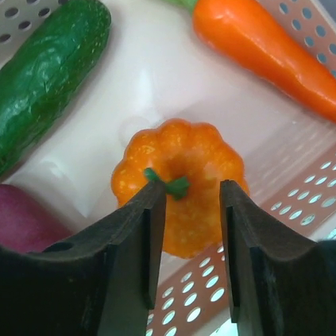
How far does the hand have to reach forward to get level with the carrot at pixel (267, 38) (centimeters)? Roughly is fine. ~10 cm
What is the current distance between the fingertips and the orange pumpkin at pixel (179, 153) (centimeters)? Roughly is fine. ~2 cm
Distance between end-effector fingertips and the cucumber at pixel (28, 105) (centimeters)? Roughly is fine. ~11 cm
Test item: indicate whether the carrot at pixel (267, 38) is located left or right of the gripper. right
